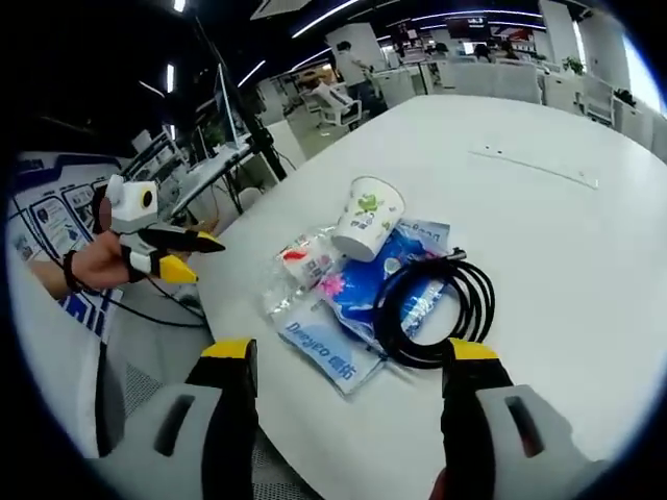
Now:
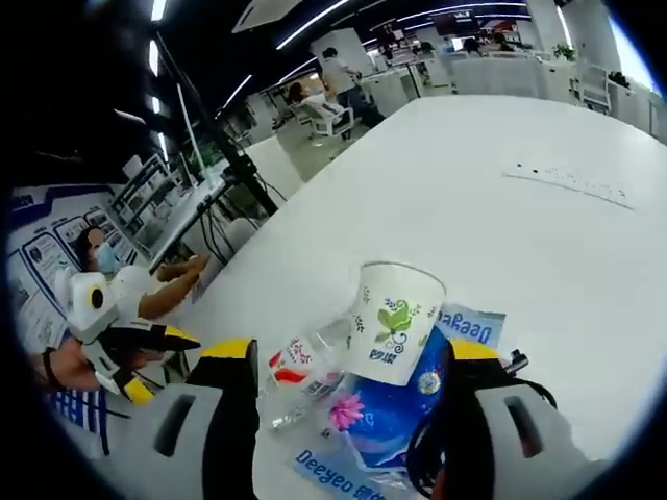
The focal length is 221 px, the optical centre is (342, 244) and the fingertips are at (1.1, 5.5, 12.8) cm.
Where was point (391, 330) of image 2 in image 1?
[364, 210]
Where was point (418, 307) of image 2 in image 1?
[382, 201]
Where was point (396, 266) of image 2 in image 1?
[372, 178]
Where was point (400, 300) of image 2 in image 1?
[371, 194]
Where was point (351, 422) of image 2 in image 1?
[335, 293]
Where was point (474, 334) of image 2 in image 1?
[427, 237]
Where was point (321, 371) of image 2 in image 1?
[317, 251]
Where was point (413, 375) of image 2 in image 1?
[380, 252]
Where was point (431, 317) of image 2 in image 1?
[392, 212]
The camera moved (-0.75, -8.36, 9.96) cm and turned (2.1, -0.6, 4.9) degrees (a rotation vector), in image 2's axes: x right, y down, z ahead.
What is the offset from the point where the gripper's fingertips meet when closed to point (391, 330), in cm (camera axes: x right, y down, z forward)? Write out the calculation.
Match in image 1: (364, 210)
Lens distortion: small
Without the rotation = (364, 210) rotated by (-2.1, 0.6, -4.9) degrees = (364, 216)
Disparity in y = 216 - 330 = -114 px
Pixels from centre = 216 - 244 = -28 px
Depth = (focal length * move down - pixels from centre * move ahead) / disparity = (221 * (-8.36) - (-28) * 9.96) / (-114) = (-1847.56 - (-278.88)) / (-114) = -1568.68 / (-114) = 13.8 cm
Right of the camera: about 3.3 cm
Down from the camera: about 5.8 cm
Offset = (right, down, depth) - fingertips = (3.3, 5.8, 13.8) - (1.1, 5.5, 12.8) = (2.2, 0.3, 1.0) cm
Between the fingers? maybe
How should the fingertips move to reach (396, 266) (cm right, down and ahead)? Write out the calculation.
Match in image 1: (372, 178)
Lens distortion: small
Without the rotation = (372, 178) rotated by (-2.1, 0.6, -4.9) degrees = (369, 184)
Disparity in y = 184 - 266 = -82 px
Pixels from centre = 184 - 244 = -60 px
Depth = (focal length * move down - pixels from centre * move ahead) / disparity = (221 * (-8.36) - (-60) * 9.96) / (-82) = (-1847.56 - (-597.6)) / (-82) = -1249.96 / (-82) = 15.2 cm
Right of the camera = (x - centre x) * depth / focal length = (396 - 342) * 15.2 / 221 = 3.7 cm
Down from the camera = (y - centre y) * depth / focal length = (266 - 244) * 15.2 / 221 = 1.5 cm
Offset = (right, down, depth) - fingertips = (3.7, 1.5, 15.2) - (1.1, 5.5, 12.8) = (2.6, -4.0, 2.4) cm
Between the fingers? no
